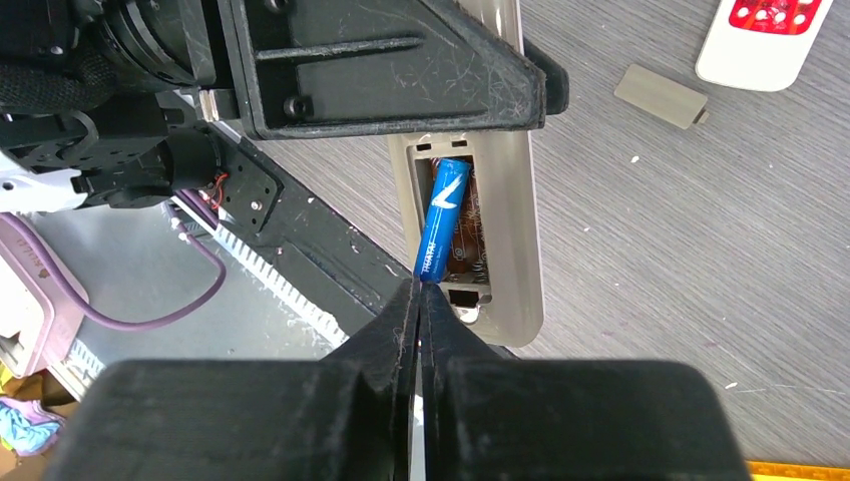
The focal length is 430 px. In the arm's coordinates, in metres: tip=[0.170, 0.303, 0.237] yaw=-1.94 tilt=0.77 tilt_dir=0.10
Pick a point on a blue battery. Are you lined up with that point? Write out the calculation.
Blue battery: at (443, 214)
Going straight down, the gripper lands at: (537, 210)
Gap right in the picture ≈ 0.008 m (as if seen from straight overhead; perspective puts the point's pixel left of the landing spot)
Gap up in the picture ≈ 0.027 m
Picture right, in the arm's axes = (cos(yaw), sin(yaw)) = (cos(-1.94), sin(-1.94)) = (-0.361, -0.933)
Picture up, in the arm's axes = (-sin(yaw), cos(yaw)) = (0.933, -0.361)
Move = gap right * picture right + gap up * picture up = 0.008 * (-0.361, -0.933) + 0.027 * (0.933, -0.361) = (0.022, -0.017) m
New position = tip + move = (0.170, 0.303) + (0.022, -0.017) = (0.192, 0.286) m
Distance to move = sqrt(0.022^2 + (-0.017)^2) = 0.028 m
Lined up (within 0.02 m)? 0.028 >= 0.02, so no
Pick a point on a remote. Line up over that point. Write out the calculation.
Remote: at (513, 241)
Going straight down, the gripper lands at: (537, 210)
Gap right in the picture ≈ 0.030 m (as if seen from straight overhead; perspective puts the point's pixel left of the landing spot)
Gap up in the picture ≈ 0.019 m (as if seen from straight overhead; perspective puts the point's pixel below the landing spot)
Picture right, in the arm's axes = (cos(yaw), sin(yaw)) = (cos(-1.94), sin(-1.94)) = (-0.361, -0.933)
Picture up, in the arm's axes = (-sin(yaw), cos(yaw)) = (0.933, -0.361)
Move = gap right * picture right + gap up * picture up = 0.030 * (-0.361, -0.933) + 0.019 * (0.933, -0.361) = (0.007, -0.035) m
New position = tip + move = (0.170, 0.303) + (0.007, -0.035) = (0.177, 0.268) m
Distance to move = sqrt(0.007^2 + (-0.035)^2) = 0.036 m
Lined up before the move (within 0.02 m)? 0.036 >= 0.02, so no
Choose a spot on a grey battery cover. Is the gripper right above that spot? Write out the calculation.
Grey battery cover: at (662, 95)
Going straight down, the gripper lands at: (537, 210)
Gap right in the picture ≈ 0.081 m
Gap up in the picture ≈ 0.085 m
Picture right, in the arm's axes = (cos(yaw), sin(yaw)) = (cos(-1.94), sin(-1.94)) = (-0.361, -0.933)
Picture up, in the arm's axes = (-sin(yaw), cos(yaw)) = (0.933, -0.361)
Move = gap right * picture right + gap up * picture up = 0.081 * (-0.361, -0.933) + 0.085 * (0.933, -0.361) = (0.050, -0.106) m
New position = tip + move = (0.170, 0.303) + (0.050, -0.106) = (0.220, 0.197) m
Distance to move = sqrt(0.050^2 + (-0.106)^2) = 0.117 m
Lined up (within 0.02 m)? 0.117 >= 0.02, so no
